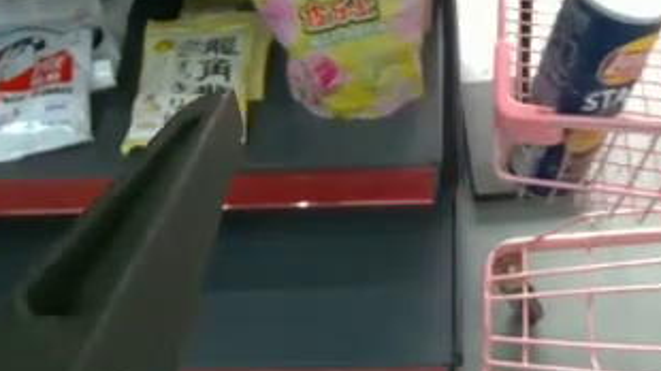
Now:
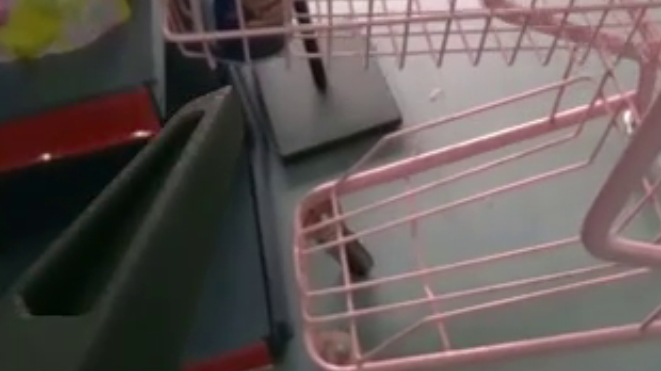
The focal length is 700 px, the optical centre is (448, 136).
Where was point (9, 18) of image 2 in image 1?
[341, 89]
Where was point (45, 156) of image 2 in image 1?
[343, 202]
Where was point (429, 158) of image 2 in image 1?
[615, 237]
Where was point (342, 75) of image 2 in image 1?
hidden
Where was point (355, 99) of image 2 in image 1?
hidden
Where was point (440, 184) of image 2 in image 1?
[615, 258]
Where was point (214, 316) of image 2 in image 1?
[407, 335]
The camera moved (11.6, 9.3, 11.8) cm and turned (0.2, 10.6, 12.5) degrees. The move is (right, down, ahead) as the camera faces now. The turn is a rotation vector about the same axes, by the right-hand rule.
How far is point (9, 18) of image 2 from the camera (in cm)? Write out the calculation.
Same point in image 1: (341, 89)
Lens distortion: small
With the camera's turn undone = (341, 89) rotated by (-0.2, -10.6, -12.5) degrees = (196, 129)
Parallax in x = 196 - 9 = 187 px
Pixels from centre = 196 - 448 = -252 px
Depth = (focal length · move right - pixels from centre · move ahead) / parallax = (700 · 11.6 - (-252) · 11.8) / 187 = (8120 - (-2973.6)) / 187 = 11093.6 / 187 = 59.3 cm
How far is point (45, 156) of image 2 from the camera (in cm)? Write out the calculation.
Same point in image 1: (343, 202)
Lens distortion: small
With the camera's turn undone = (343, 202) rotated by (-0.2, -10.6, -12.5) degrees = (224, 244)
Parallax in x = 224 - 45 = 179 px
Pixels from centre = 224 - 448 = -224 px
Depth = (focal length · move right - pixels from centre · move ahead) / parallax = (700 · 11.6 - (-224) · 11.8) / 179 = (8120 - (-2643.2)) / 179 = 10763.2 / 179 = 60.1 cm
